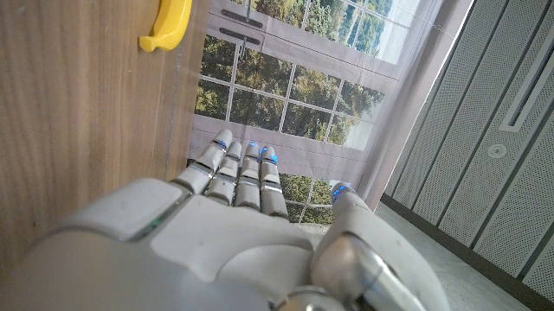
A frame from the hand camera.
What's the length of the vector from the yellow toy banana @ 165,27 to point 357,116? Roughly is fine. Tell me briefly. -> It's about 70 cm.
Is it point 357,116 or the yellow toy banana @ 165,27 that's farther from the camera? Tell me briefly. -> Point 357,116 is farther.
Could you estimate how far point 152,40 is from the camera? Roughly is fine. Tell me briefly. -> It's about 23 cm away.
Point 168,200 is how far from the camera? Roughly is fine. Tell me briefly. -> Close to 7 cm.
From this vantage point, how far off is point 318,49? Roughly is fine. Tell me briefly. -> Depth: 67 cm.
